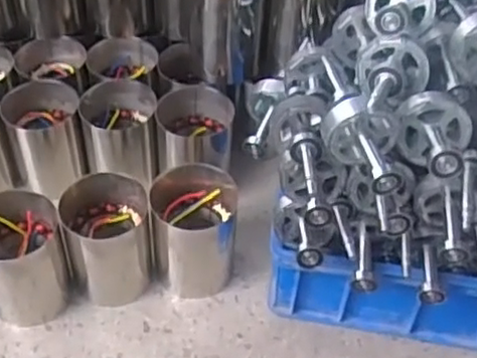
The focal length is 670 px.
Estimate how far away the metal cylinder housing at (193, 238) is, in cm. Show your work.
Edges: (193, 163), (193, 298)
Real size ≈ 19.4 cm
Size in the image = 298 - 163 = 135 px
Depth = focal length * real size / size in the image = 670 * 19.4 / 135 = 96.3 cm
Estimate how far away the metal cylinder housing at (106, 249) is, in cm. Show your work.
Edges: (105, 173), (105, 306)
Real size ≈ 19.2 cm
Size in the image = 306 - 173 = 133 px
Depth = focal length * real size / size in the image = 670 * 19.2 / 133 = 96.7 cm
